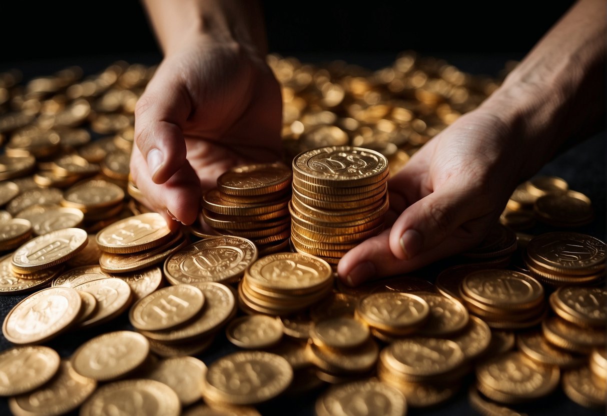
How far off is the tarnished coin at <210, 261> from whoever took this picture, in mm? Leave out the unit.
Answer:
351
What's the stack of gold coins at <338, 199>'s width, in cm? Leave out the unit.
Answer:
4.3
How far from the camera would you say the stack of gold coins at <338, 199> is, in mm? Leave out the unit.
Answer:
336
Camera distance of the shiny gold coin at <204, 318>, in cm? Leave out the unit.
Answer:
32.0
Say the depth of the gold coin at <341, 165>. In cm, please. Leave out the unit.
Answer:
35.2
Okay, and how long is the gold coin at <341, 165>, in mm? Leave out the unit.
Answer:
42
